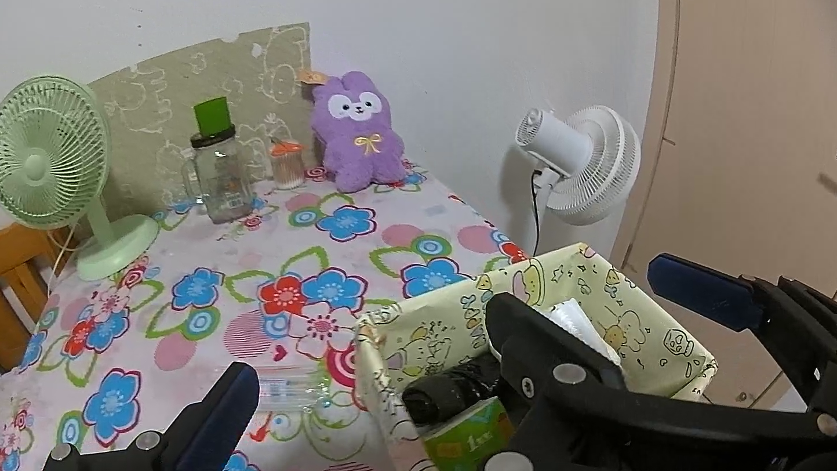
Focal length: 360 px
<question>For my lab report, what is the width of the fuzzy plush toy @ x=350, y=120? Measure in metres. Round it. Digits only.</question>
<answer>0.12</answer>
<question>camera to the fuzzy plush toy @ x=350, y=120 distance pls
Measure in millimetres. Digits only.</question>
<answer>535</answer>
